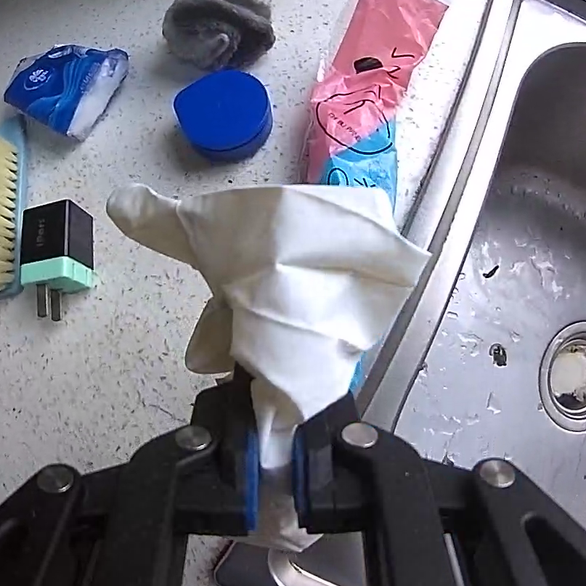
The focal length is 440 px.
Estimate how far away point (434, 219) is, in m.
0.185
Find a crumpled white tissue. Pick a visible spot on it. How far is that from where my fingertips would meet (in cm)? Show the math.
Where the fingertips would meet: at (275, 354), depth ≈ 12.9 cm
Crumpled white tissue: at (298, 278), depth ≈ 9.4 cm
Forward = object depth - fingertip depth = 9.4 - 12.9 = -3.5 cm
Right of the fingertips ≈ 0.5 cm
Down from the fingertips ≈ -2.7 cm
Total distance = √(forward² + right² + down²) = √((-3.5)² + 0.5² + (-2.7)²) = 4.4 cm
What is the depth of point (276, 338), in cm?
9.2
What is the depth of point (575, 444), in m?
0.294
